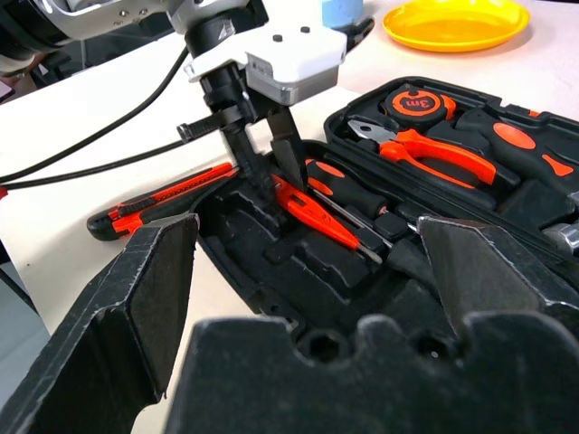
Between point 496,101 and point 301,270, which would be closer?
point 301,270

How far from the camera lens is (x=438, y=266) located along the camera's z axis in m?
0.092

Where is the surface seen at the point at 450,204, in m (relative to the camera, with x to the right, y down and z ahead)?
(0.114, -0.006, 0.246)

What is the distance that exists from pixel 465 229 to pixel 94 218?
0.997ft

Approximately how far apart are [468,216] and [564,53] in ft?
1.073

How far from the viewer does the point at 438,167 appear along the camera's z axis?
0.281 m

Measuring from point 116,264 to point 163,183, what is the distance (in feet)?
0.981

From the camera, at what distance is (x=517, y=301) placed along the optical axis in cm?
6.3

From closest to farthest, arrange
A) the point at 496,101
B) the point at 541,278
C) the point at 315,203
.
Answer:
the point at 541,278 → the point at 315,203 → the point at 496,101

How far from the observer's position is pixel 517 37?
0.461 m

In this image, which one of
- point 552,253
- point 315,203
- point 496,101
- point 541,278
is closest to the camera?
point 541,278

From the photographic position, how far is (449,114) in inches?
12.94

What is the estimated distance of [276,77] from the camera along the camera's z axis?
0.562 feet

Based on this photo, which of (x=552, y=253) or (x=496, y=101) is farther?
(x=496, y=101)

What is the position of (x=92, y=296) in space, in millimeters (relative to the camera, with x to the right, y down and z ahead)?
(-33, 14, 60)

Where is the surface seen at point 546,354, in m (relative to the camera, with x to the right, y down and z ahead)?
(0.035, 0.019, 0.047)

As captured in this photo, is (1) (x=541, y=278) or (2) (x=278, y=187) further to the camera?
(2) (x=278, y=187)

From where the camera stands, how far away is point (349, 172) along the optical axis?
289 millimetres

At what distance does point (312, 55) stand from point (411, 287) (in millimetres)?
141

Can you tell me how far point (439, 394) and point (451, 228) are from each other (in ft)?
0.167

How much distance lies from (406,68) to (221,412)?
0.481 metres

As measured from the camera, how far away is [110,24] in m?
0.216

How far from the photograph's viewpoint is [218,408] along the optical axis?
41 mm
